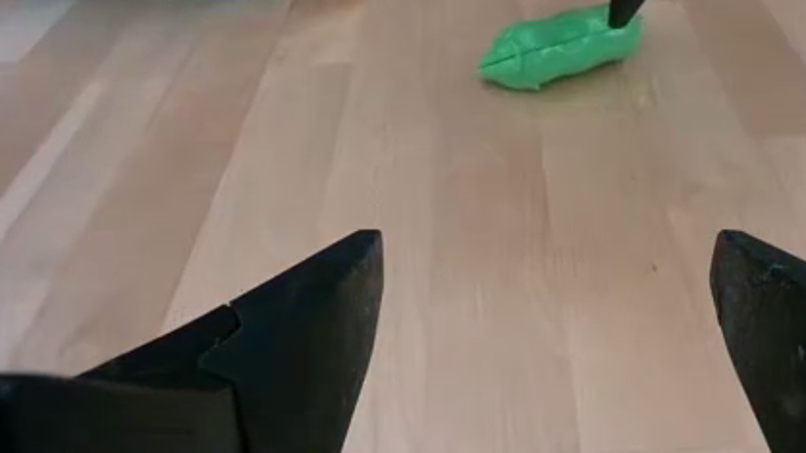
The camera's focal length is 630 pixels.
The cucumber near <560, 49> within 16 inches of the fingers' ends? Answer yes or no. yes
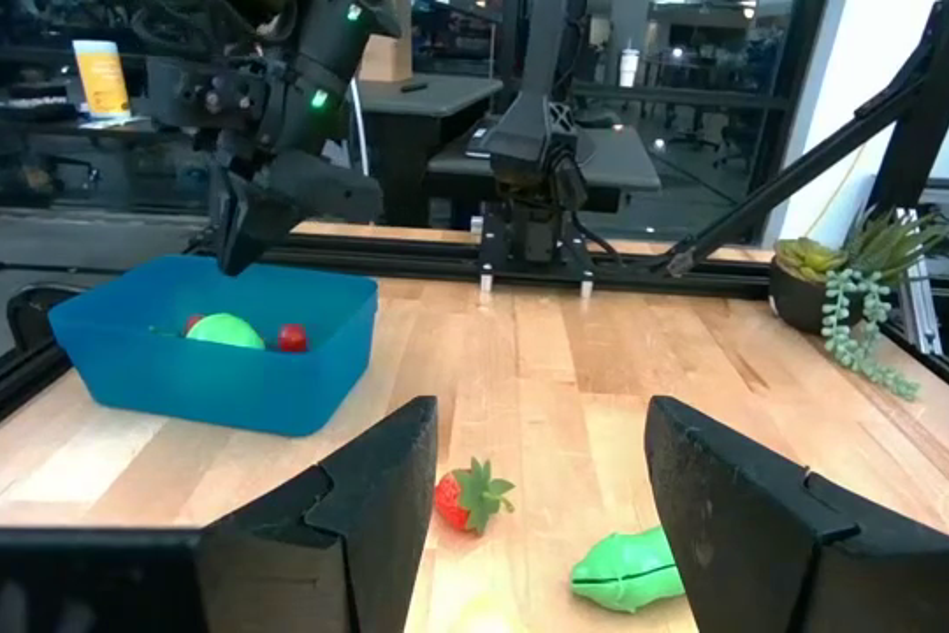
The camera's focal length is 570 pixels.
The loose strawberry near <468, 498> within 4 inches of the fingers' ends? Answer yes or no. no
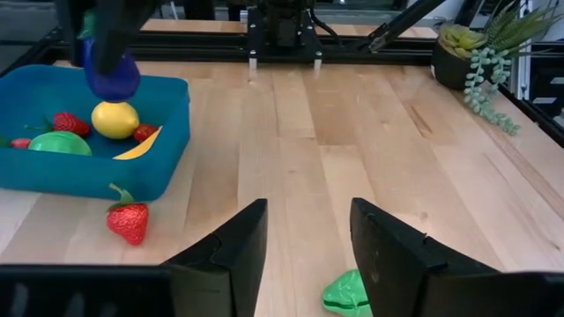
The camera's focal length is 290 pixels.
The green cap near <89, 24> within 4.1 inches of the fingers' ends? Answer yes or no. no
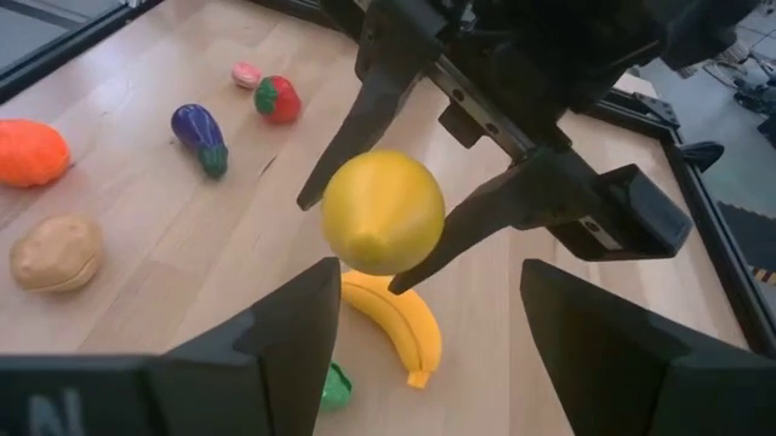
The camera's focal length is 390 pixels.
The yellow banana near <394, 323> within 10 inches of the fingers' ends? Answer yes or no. yes
